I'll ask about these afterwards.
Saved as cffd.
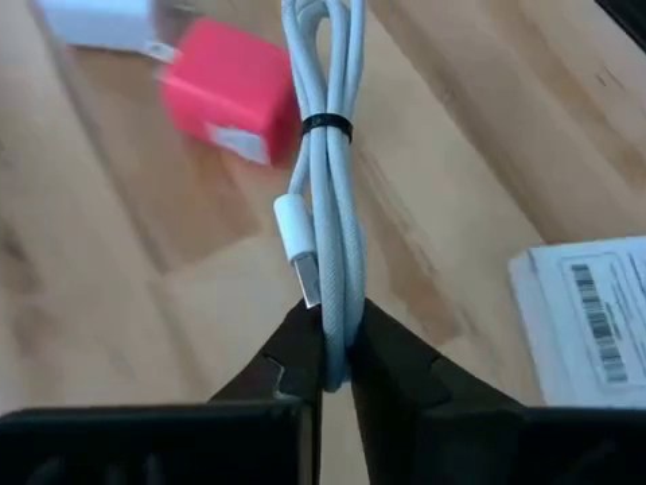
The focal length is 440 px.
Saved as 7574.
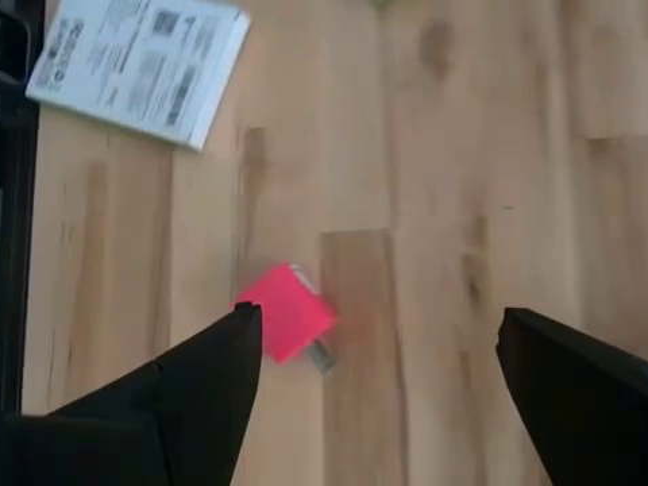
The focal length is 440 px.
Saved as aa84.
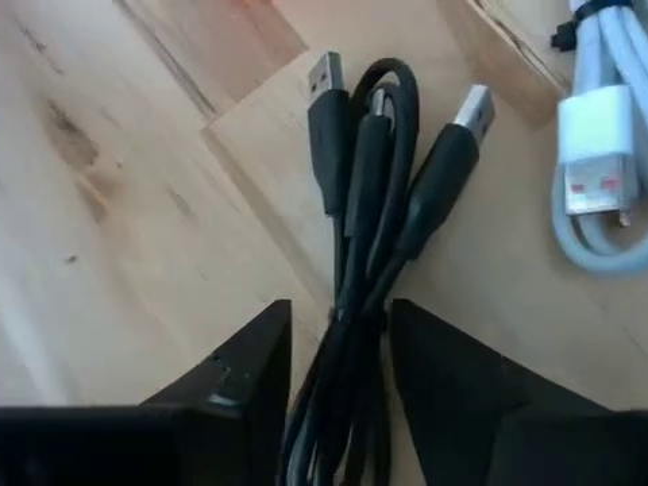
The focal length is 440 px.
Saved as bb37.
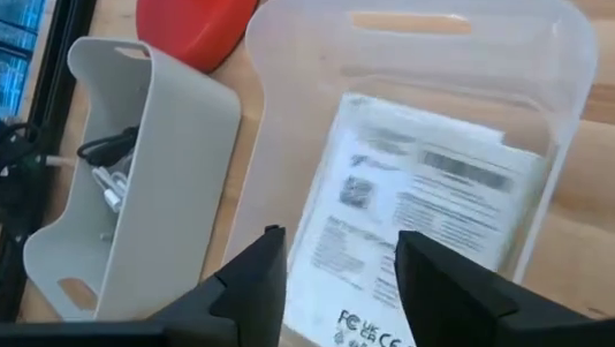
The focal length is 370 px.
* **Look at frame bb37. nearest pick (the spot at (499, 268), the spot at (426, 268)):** the spot at (426, 268)
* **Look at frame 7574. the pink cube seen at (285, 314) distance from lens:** 0.205 m
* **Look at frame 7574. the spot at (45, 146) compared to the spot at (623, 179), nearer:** the spot at (623, 179)
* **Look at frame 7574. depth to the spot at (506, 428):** 0.210 m
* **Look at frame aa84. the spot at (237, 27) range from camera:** 0.143 m
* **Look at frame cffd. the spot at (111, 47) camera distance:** 0.178 m
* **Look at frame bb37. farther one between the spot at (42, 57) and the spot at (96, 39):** the spot at (42, 57)
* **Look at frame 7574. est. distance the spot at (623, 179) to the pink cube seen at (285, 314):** 0.181 m
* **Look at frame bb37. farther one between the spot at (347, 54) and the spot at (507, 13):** the spot at (347, 54)
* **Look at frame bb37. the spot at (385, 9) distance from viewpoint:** 0.147 m
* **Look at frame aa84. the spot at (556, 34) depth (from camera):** 0.119 m
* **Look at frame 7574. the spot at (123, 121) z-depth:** 0.254 m
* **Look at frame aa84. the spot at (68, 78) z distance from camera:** 0.152 m
